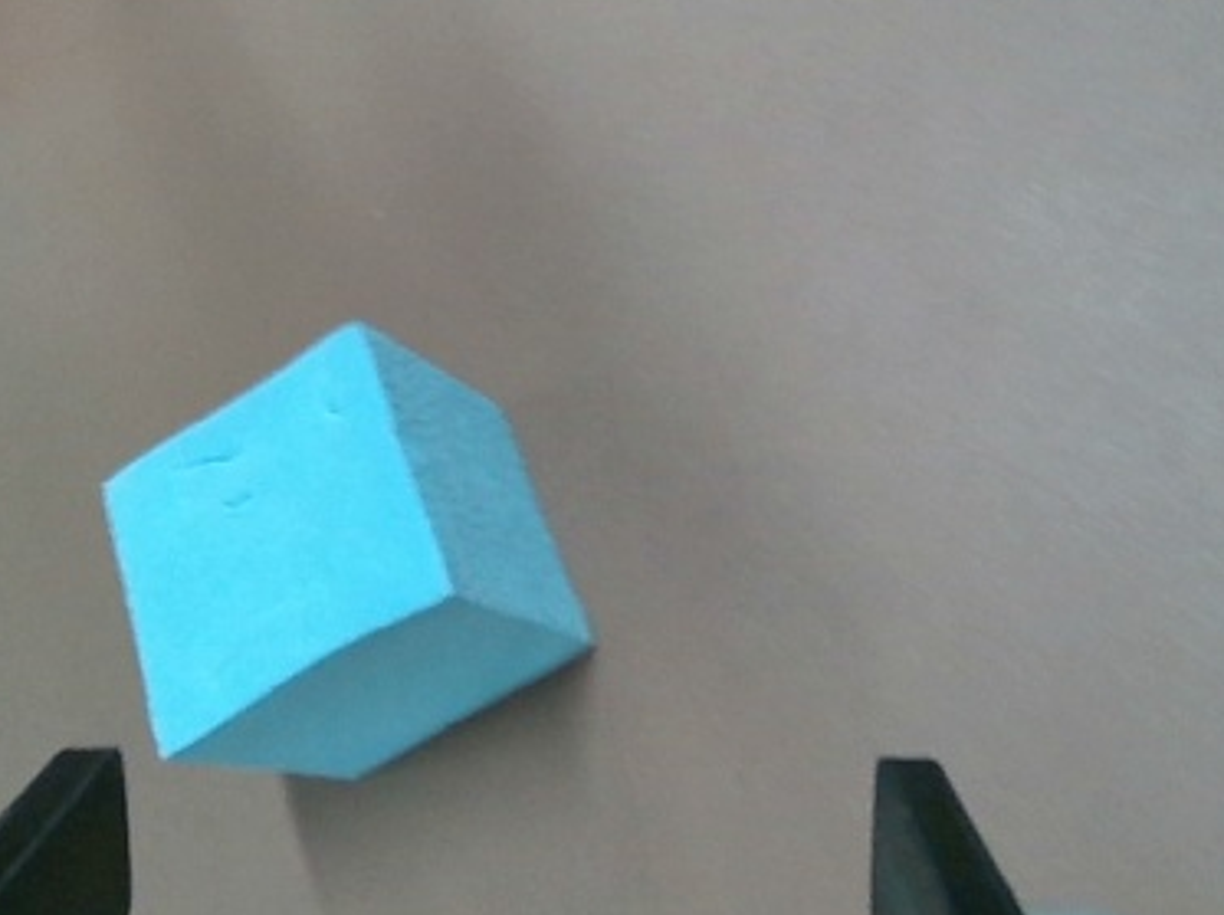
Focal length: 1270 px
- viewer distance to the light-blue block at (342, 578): 0.216 meters
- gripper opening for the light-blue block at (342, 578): 0.085 meters
